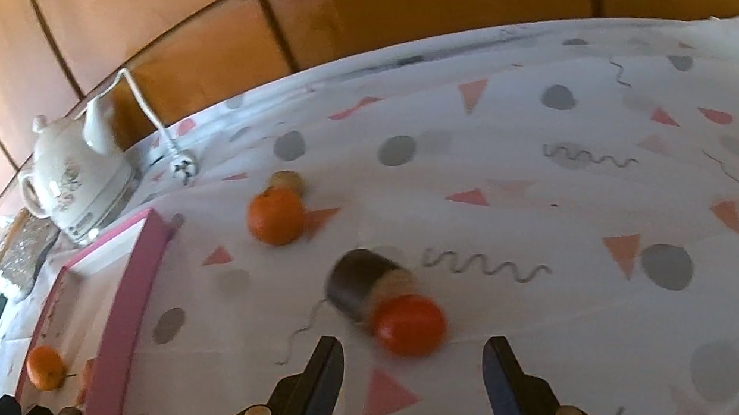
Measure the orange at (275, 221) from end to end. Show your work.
Actual span ≈ 3.8 cm
Edges: (275, 186), (275, 245)
Apparent span = 245 − 186 = 59 px
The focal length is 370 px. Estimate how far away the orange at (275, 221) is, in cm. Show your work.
Distance from the camera = focal length × actual span ÷ apparent span = 370 × 3.8 ÷ 59 = 23.8 cm
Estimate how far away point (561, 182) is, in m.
0.213
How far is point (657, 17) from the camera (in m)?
0.322
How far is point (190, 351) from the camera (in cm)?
19.0
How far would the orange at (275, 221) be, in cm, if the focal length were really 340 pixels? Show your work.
Distance from the camera = focal length × actual span ÷ apparent span = 340 × 3.8 ÷ 59 = 21.9 cm
